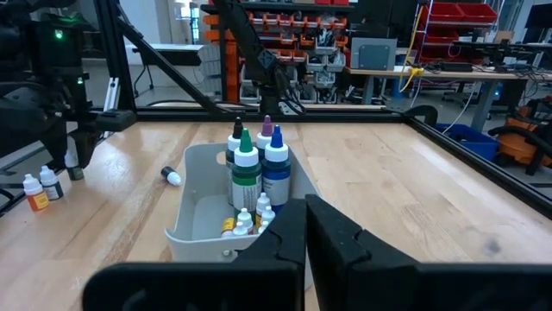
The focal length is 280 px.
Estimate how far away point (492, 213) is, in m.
0.390
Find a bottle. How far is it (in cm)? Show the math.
Position in the image: (48, 178)
Endpoints: (42, 166), (57, 199)
Size in pixels = sqrt((57 - 42)^2 + (199 - 166)^2) = 36 px
True size ≈ 4.9 cm
Distance from the camera = focal length * true size / size in pixels = 280 * 4.9 / 36 = 38.1 cm
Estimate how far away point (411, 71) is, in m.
2.025
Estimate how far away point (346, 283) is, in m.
0.062
